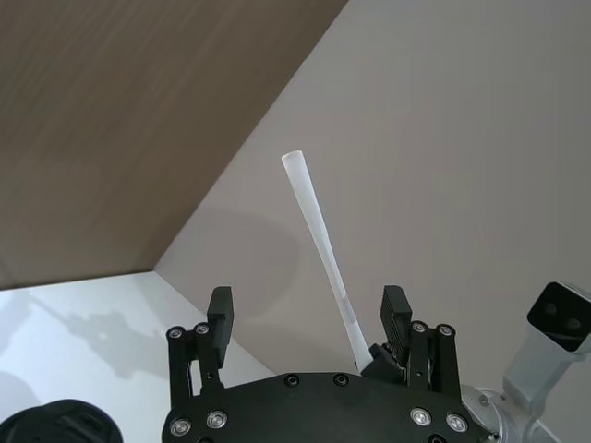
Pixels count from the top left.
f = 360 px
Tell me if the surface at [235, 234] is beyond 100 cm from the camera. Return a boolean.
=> false
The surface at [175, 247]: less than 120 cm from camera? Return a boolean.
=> true
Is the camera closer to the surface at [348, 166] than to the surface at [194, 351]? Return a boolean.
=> false
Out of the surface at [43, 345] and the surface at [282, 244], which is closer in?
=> surface at [43, 345]
